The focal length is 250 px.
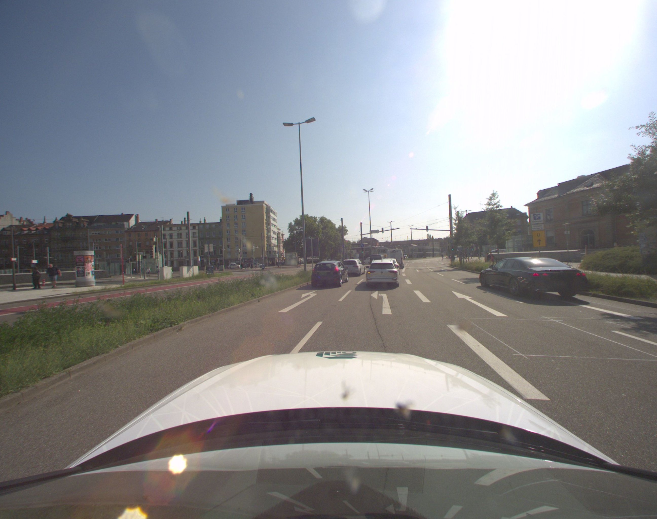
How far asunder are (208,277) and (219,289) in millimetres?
18060

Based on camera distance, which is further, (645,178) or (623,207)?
(623,207)

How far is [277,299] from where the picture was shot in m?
9.52

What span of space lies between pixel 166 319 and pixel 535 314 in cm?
890

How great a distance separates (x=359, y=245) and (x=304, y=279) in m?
25.6

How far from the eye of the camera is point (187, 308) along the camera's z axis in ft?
20.3

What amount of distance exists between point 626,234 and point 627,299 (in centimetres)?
219

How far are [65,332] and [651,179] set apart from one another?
1401 cm

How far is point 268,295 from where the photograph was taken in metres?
10.1

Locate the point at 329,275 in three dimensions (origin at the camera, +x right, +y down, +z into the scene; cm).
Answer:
(-18, 92, 1302)

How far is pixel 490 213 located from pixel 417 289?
39.7ft

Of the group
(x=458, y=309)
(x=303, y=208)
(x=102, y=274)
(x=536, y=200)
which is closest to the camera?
(x=458, y=309)

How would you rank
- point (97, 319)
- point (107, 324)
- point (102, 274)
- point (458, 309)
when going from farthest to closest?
point (102, 274) > point (458, 309) > point (97, 319) > point (107, 324)

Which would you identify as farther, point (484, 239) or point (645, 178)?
point (484, 239)

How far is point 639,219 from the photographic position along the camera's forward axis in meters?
7.71

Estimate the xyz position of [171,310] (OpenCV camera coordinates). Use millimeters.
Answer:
(-3826, 1224, 5808)

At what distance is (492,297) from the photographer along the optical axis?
9.02 meters

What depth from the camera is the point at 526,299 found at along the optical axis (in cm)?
846

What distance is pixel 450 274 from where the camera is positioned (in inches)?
796

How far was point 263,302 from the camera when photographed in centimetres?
895

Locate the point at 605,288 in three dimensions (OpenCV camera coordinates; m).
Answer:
(9.77, 1.07, 8.82)

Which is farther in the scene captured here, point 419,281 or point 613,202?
point 419,281

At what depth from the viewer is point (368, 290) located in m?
11.8
